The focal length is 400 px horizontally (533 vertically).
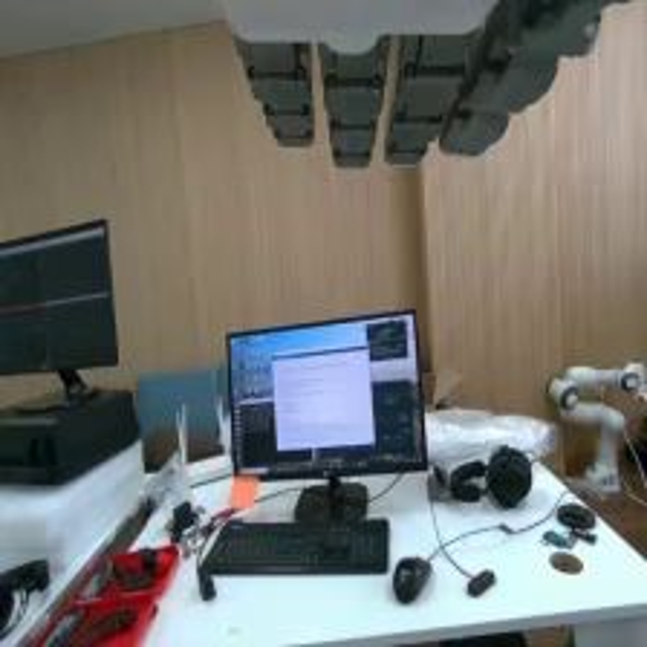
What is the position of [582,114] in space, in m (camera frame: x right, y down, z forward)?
(1.721, -1.062, 2.655)

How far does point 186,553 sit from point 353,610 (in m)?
0.47

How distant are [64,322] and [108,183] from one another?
76.11 inches

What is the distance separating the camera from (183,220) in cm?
281.8

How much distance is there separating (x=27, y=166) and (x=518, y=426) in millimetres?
3298

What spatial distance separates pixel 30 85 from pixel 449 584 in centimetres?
340.9

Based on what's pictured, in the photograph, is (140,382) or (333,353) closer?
(333,353)

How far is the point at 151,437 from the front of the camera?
7.871 ft

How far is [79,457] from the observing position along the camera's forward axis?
110.8cm

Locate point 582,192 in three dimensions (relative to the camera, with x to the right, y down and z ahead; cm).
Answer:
(172.7, -66.7, 266.7)

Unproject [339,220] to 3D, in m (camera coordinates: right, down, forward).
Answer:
(0.082, -0.537, 2.788)

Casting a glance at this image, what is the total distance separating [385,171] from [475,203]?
24.84 inches

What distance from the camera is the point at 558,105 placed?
264.7 cm

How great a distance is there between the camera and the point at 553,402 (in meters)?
2.55

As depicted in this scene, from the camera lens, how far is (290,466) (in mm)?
1102

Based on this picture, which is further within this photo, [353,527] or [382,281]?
[382,281]

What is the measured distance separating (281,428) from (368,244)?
183.8 cm

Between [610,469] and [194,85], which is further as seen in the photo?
[194,85]

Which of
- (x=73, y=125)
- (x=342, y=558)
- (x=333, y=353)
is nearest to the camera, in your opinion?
(x=342, y=558)

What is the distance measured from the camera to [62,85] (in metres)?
2.72

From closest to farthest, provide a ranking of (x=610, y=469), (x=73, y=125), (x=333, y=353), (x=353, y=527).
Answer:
(x=353, y=527), (x=333, y=353), (x=610, y=469), (x=73, y=125)

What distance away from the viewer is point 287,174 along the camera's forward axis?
9.148 feet

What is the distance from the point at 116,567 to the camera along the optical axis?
95.2 cm
